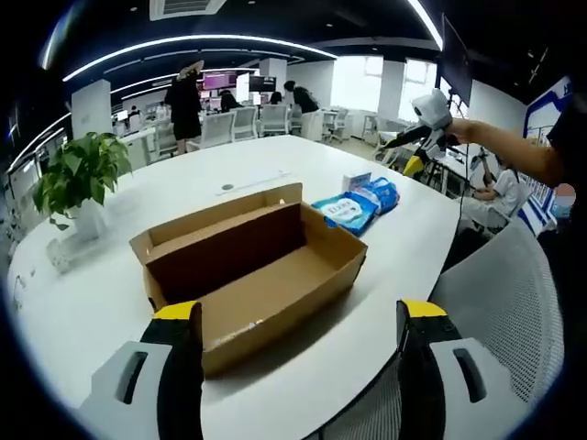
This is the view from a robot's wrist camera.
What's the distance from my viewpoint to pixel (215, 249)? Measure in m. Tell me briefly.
The range from the camera to pixel (215, 249) is 0.271 m.
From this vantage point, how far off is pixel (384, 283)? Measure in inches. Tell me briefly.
The depth of pixel (384, 283) is 12.4 in.
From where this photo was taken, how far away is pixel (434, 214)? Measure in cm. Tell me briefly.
The camera is separated from pixel (434, 214) by 52.6 cm.
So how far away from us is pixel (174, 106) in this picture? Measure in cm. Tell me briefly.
Measured from the camera, pixel (174, 106) is 179.8 cm away.
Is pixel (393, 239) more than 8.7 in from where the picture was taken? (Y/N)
Y
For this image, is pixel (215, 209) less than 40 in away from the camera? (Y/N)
Y
